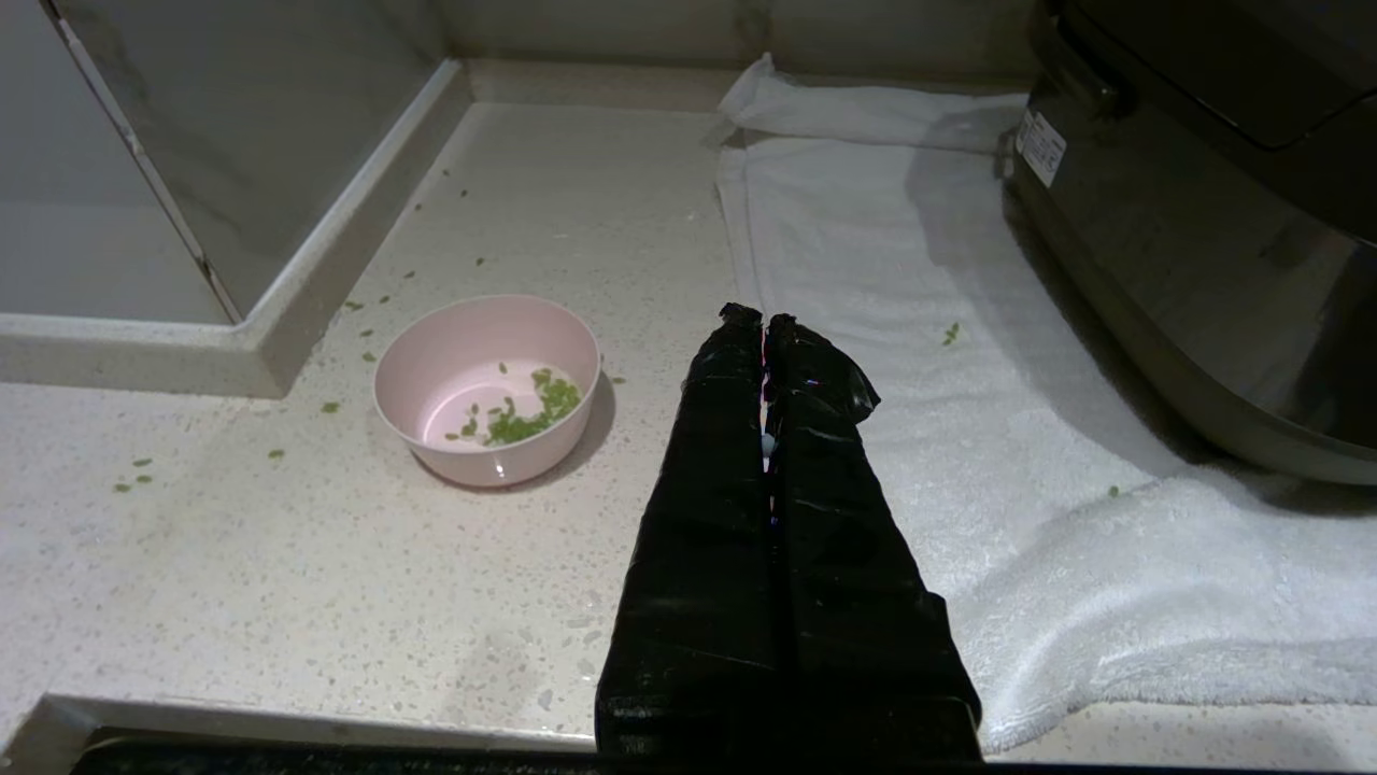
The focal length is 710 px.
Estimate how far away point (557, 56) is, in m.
0.679
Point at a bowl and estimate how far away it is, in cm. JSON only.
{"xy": [466, 362], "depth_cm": 42.1}
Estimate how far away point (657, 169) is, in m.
0.607
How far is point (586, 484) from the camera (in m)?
0.381
